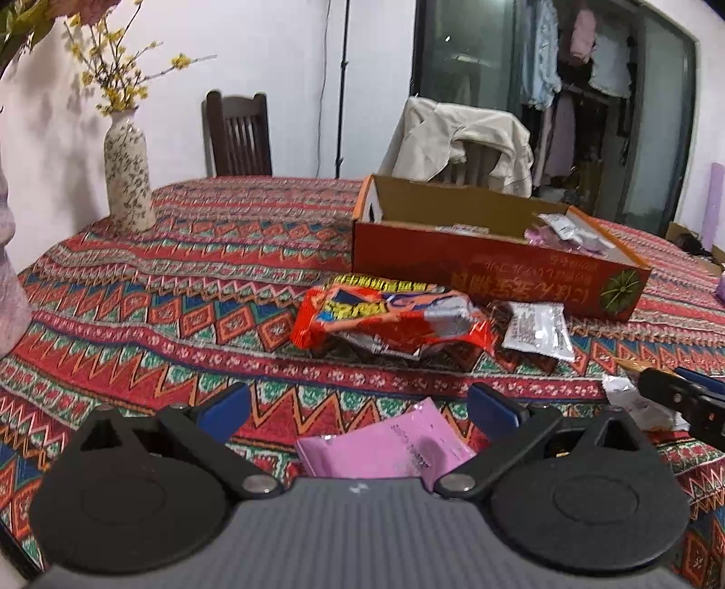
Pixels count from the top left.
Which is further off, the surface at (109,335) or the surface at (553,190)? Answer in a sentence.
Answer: The surface at (553,190) is further away.
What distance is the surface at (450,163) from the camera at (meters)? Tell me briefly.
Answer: Somewhere near 1.183 m.
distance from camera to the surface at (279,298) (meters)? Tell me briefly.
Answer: 0.300 m.
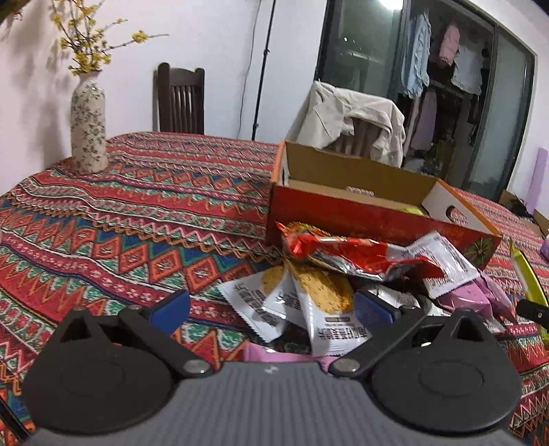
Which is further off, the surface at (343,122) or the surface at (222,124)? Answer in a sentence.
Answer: The surface at (222,124) is further away.
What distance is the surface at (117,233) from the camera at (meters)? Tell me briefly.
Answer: Somewhere near 0.254 m.
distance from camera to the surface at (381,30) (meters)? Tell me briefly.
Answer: 1.504 m.
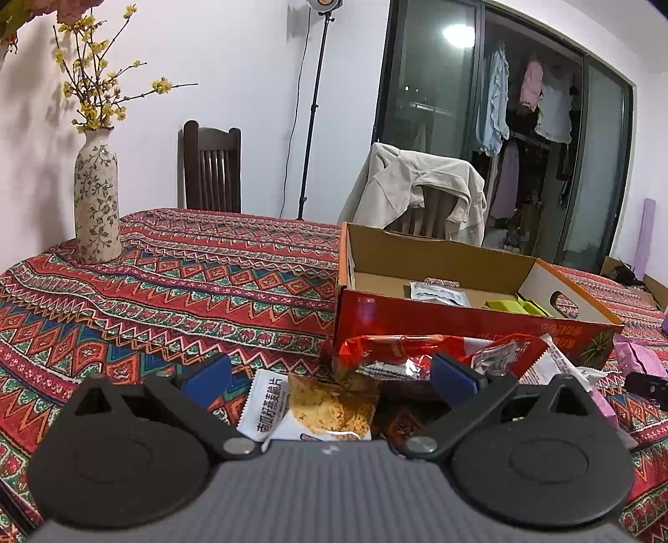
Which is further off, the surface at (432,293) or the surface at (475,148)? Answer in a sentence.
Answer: The surface at (475,148) is further away.
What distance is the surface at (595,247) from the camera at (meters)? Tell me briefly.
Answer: Somewhere near 2.083 m.
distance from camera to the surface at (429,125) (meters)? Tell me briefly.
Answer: 1.894 m.
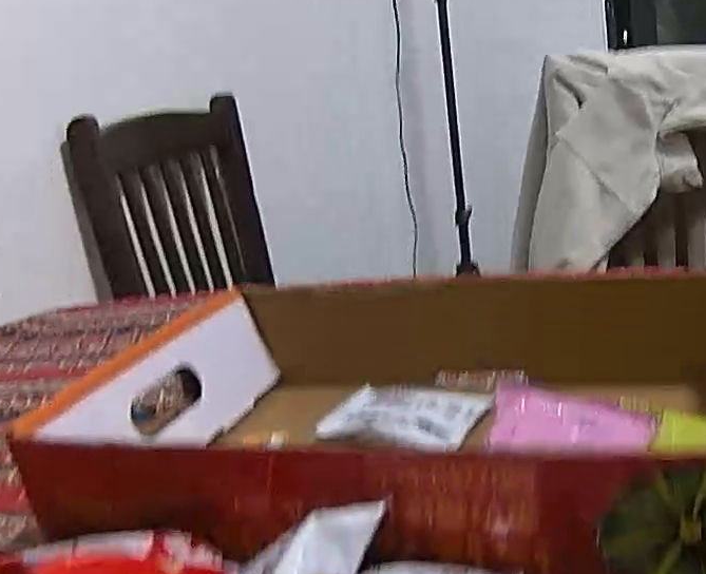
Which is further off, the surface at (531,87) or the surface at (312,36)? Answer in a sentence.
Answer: The surface at (531,87) is further away.
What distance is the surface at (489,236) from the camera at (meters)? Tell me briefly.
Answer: Somewhere near 1.962 m.
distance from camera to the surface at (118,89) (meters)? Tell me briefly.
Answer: 1.116 m.
